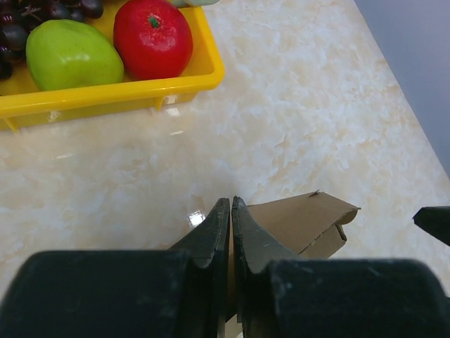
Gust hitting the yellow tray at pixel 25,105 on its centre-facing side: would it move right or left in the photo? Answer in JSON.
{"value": "left"}
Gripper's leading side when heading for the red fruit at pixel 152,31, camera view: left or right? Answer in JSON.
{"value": "left"}
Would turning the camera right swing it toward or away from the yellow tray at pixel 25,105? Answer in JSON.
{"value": "away from"}
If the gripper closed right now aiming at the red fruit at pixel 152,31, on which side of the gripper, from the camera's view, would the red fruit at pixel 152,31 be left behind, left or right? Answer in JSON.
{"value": "left"}
